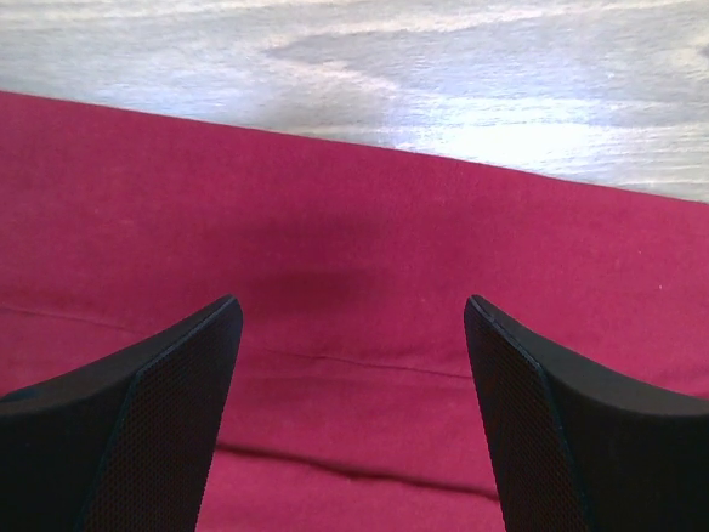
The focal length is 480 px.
[INFO] the crimson cloth at pixel (x=122, y=219) L/R: Left
[INFO] TCP to the crimson cloth at pixel (x=122, y=219) along tool axis: 0.040 m
